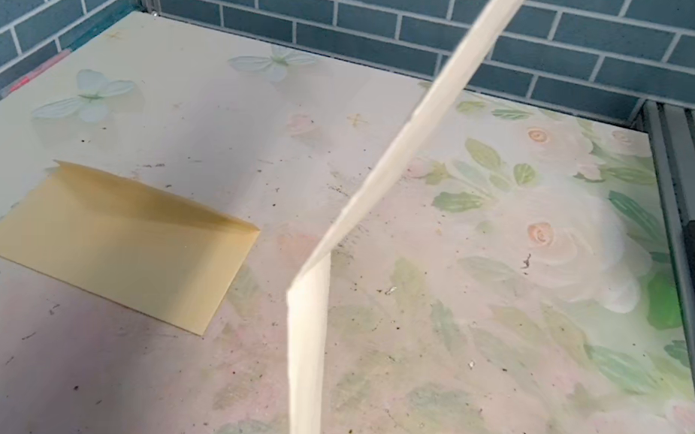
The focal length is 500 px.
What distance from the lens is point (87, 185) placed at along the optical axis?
0.47 m

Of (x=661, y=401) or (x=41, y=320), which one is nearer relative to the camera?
(x=41, y=320)

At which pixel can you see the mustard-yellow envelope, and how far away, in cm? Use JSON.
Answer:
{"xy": [119, 248], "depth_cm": 42.1}

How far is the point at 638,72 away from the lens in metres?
0.65

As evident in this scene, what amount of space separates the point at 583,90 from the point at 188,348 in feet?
1.90

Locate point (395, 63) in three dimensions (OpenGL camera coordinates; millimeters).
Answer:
(65, 209, -738)

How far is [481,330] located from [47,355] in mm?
326

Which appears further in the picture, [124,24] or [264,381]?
[124,24]

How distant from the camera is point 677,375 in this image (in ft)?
1.35

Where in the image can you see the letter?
(312, 355)

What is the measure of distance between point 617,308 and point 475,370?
14.2 centimetres

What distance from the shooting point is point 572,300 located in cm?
44.4

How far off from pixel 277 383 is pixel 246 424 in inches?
1.34

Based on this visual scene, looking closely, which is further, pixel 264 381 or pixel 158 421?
pixel 264 381

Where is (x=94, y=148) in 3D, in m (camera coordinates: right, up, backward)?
(-0.271, 0.068, -0.505)

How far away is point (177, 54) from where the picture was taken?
0.65 meters

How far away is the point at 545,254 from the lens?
47.5 centimetres

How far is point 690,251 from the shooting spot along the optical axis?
49.0cm

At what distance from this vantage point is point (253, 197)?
482 millimetres
